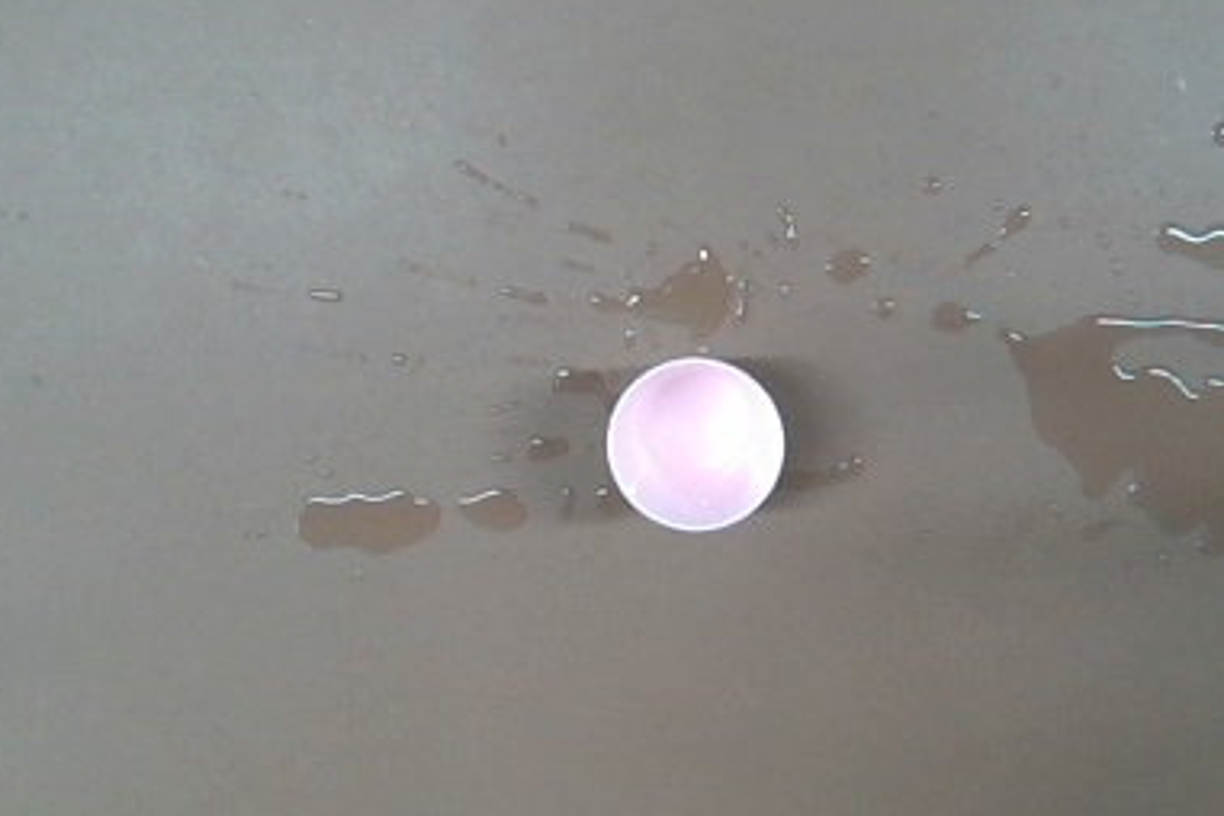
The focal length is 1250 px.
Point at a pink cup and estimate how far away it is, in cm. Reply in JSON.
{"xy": [698, 448], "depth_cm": 58.2}
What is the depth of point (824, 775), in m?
0.67
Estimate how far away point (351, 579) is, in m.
0.65
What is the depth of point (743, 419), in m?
0.56
